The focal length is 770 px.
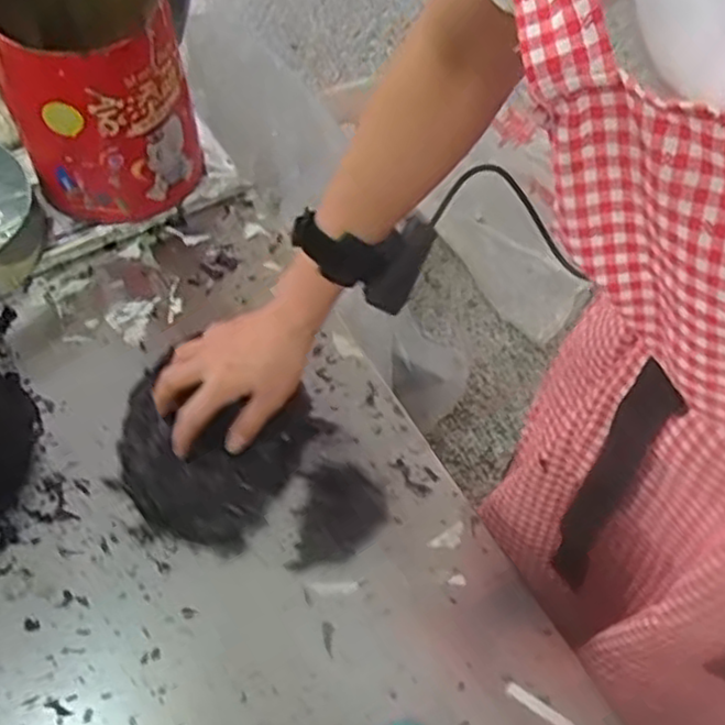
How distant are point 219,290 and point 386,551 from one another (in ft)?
0.963

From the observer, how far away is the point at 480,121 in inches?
18.23

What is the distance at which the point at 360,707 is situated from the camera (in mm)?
528

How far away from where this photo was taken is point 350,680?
54.0 centimetres

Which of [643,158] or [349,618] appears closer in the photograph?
[643,158]

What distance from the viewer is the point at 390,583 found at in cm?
57.5

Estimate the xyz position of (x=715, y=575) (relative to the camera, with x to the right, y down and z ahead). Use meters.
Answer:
(0.209, 0.127, 0.458)

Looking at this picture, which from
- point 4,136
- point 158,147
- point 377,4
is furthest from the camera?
point 377,4

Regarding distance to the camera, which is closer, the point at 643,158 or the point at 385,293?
the point at 643,158

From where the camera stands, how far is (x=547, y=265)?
1503mm

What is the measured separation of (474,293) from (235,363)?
39.02 inches

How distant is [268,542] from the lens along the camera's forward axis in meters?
0.588

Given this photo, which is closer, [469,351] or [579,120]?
[579,120]

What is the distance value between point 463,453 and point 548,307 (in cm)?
34.8

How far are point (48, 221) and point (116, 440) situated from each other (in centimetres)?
24.2

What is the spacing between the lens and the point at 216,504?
586mm

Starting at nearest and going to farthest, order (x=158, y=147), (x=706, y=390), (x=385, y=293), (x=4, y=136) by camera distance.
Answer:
(x=706, y=390) → (x=385, y=293) → (x=158, y=147) → (x=4, y=136)

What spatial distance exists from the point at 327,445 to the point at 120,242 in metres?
0.294

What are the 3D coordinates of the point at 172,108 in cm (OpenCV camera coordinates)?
(-16.3, -21.6, 66.8)

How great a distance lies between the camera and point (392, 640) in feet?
1.818

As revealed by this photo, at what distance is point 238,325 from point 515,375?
93.4 cm

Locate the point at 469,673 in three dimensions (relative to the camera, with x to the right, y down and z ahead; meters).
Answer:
(0.076, 0.222, 0.544)

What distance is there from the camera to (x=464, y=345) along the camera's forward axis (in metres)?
1.473
